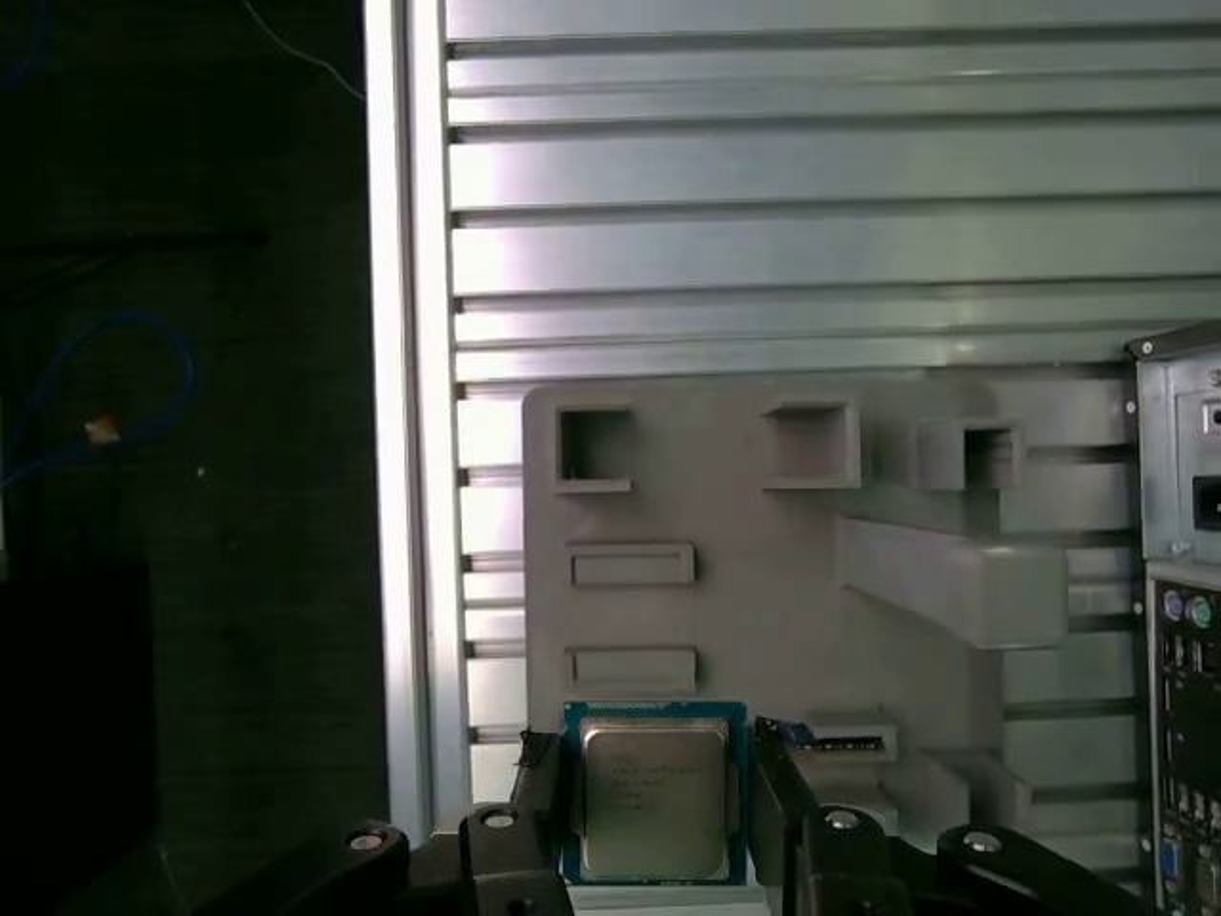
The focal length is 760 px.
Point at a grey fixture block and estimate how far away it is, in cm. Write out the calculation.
Location: (998, 596)
Edge pixels: (945, 628), (958, 537)
Size in pixels = sqrt((958 - 945)**2 + (628 - 537)**2) = 92 px
Real size ~ 2.7 cm
Distance from the camera = focal length * real size / size in pixels = 760 * 2.7 / 92 = 22.3 cm
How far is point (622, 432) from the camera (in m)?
0.34
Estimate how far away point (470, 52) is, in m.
0.35
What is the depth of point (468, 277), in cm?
34.9
